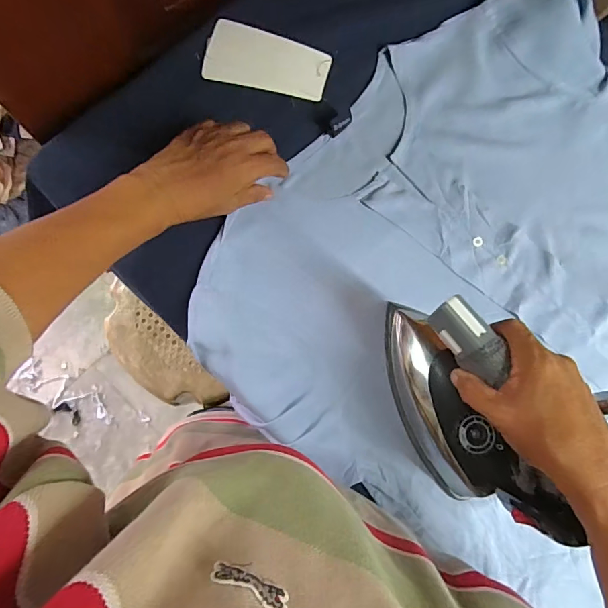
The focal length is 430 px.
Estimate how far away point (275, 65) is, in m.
0.426
